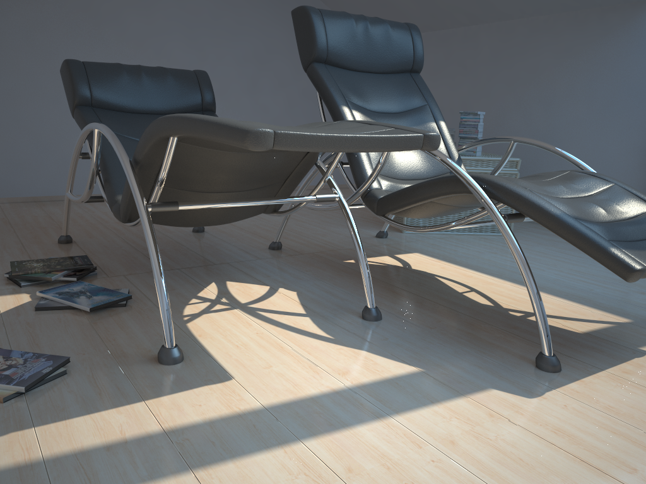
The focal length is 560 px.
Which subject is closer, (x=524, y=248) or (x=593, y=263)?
(x=593, y=263)

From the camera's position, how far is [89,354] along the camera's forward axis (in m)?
1.68

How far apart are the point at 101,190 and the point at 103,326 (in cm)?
80

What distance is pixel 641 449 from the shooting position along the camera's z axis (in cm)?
129

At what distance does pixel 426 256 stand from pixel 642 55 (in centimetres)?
195

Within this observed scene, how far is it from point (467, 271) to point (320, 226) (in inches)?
49.7

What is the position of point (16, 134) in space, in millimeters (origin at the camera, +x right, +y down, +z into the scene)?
(-2281, -799, 4158)

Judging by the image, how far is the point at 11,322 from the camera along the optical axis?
190cm

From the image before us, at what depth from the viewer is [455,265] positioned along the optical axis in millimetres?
2904

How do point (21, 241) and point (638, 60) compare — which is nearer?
point (21, 241)

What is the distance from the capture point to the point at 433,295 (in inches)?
93.8

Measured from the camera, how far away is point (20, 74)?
4.09m

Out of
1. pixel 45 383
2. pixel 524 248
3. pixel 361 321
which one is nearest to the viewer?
pixel 45 383

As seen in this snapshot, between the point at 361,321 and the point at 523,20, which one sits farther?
the point at 523,20

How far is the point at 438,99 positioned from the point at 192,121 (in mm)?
3864

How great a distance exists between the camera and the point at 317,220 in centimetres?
399

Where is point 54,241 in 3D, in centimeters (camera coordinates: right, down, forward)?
(-147, 0, 306)

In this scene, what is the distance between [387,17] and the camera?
5.07 metres

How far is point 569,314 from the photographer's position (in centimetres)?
220

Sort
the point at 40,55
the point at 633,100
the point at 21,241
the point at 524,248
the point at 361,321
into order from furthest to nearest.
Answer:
the point at 40,55 > the point at 633,100 > the point at 524,248 > the point at 21,241 > the point at 361,321

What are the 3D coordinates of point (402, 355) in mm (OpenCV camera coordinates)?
(251, 358, 1757)

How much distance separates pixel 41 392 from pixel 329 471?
0.79 m

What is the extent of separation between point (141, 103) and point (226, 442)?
6.79 feet
